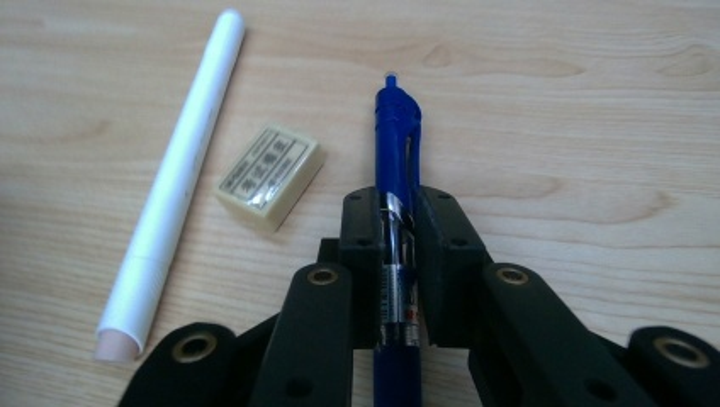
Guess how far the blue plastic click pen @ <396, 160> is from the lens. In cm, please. approximately 10.8 centimetres
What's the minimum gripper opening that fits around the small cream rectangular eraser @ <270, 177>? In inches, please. approximately 0.9 inches
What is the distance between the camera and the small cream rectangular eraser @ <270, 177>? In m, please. approximately 0.119 metres
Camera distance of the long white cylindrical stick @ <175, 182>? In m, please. approximately 0.123 metres
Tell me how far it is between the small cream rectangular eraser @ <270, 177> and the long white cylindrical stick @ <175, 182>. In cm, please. approximately 3.3 centimetres
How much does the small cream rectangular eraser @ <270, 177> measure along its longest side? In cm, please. approximately 3.3 centimetres
